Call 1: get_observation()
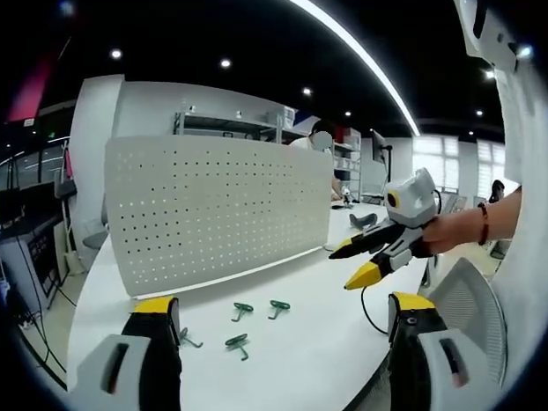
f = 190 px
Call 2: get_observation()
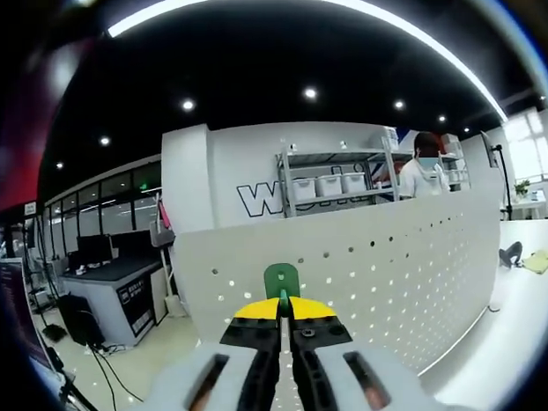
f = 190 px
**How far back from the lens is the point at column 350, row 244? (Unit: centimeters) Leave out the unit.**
16.5

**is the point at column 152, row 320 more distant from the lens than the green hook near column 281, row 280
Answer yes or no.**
yes

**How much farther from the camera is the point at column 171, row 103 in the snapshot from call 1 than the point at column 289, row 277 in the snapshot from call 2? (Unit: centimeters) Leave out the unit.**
207.3

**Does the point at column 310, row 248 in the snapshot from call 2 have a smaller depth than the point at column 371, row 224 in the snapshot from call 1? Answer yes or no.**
yes

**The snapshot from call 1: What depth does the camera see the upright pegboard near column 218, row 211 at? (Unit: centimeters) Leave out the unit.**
43.7

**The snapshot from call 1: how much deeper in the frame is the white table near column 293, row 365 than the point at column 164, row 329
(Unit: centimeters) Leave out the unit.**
14.7

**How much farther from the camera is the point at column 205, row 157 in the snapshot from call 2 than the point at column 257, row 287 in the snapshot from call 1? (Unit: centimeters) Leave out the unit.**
187.8

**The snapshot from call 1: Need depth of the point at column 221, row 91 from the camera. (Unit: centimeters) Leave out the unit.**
268.6

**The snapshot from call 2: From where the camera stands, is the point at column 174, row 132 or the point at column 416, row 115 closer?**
point at column 174, row 132

